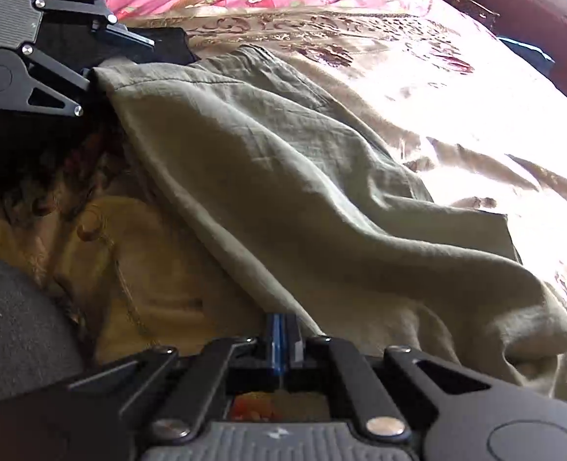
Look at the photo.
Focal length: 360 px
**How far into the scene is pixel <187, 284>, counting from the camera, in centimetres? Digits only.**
20.3

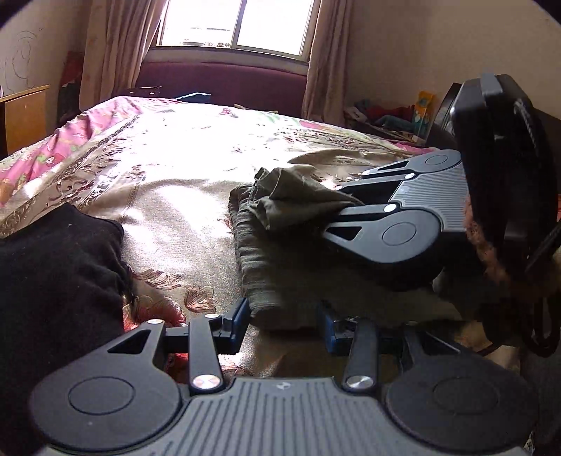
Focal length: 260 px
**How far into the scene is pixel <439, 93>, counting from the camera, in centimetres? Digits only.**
147.4

